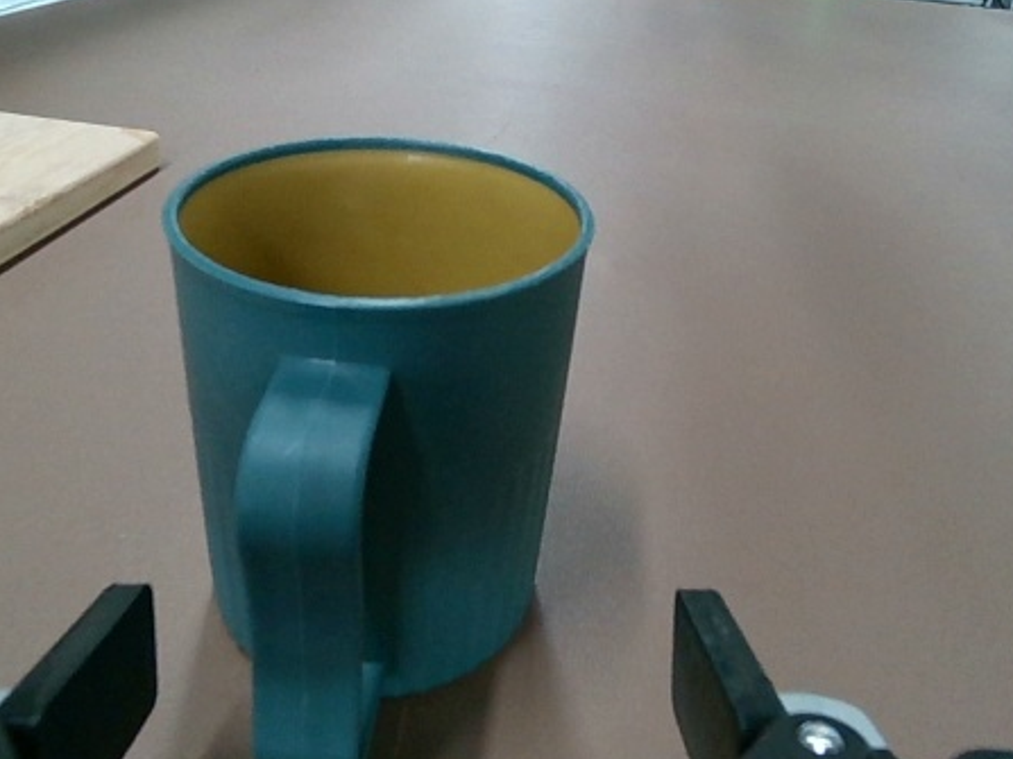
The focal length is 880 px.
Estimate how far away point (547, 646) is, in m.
0.19
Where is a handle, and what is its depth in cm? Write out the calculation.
Position in the image: (313, 431)
Opposite edges: (243, 567), (363, 571)
Size in pixels = sqrt((363 - 243)**2 + (571 - 567)**2) = 120 px
Physical size ~ 1.7 cm
Distance from the camera = focal length * physical size / size in pixels = 880 * 1.7 / 120 = 12.5 cm
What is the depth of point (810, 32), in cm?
96.4
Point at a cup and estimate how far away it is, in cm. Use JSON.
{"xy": [298, 297], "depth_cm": 13.6}
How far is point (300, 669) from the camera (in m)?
0.13
